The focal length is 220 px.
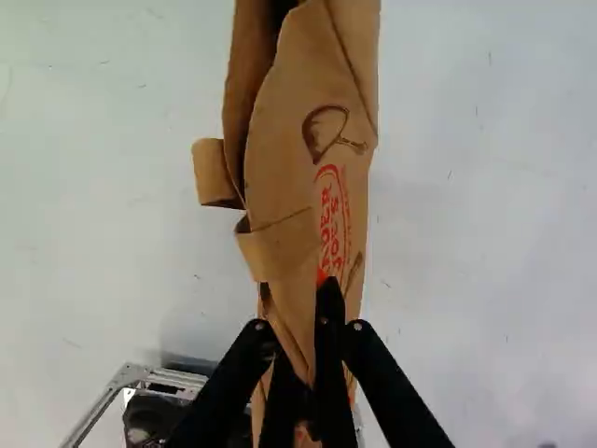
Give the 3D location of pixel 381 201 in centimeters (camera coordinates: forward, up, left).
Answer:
(44.3, 6.3, -14.6)

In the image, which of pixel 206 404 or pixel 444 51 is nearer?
pixel 206 404

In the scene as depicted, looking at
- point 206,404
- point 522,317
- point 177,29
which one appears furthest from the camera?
point 522,317

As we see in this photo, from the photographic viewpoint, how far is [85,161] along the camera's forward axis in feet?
1.354

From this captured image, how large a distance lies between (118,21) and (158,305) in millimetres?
543

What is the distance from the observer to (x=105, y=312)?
51.8cm

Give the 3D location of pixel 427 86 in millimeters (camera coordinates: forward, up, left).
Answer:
(379, 251, -206)

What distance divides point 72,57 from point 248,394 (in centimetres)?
58.7

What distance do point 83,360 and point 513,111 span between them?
111.4 cm

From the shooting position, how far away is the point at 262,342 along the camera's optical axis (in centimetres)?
12.1

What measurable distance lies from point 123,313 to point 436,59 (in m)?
0.821

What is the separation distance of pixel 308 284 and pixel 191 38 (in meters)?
0.456

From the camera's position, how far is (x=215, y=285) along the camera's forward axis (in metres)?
0.500

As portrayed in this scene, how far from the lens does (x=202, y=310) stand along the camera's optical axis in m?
0.520

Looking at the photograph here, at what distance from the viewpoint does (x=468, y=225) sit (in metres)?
0.459

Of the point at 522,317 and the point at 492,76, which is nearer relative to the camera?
the point at 492,76

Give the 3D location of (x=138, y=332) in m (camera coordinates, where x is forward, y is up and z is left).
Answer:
(0.538, -0.243, 0.412)

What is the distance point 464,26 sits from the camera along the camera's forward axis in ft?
1.146

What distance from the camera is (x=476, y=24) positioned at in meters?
0.348

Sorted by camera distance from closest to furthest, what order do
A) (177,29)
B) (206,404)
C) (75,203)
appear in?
(206,404) → (177,29) → (75,203)

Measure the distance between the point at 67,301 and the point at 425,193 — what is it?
32.83 inches

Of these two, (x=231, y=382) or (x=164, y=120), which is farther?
(x=164, y=120)

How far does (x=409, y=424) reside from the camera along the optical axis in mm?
81
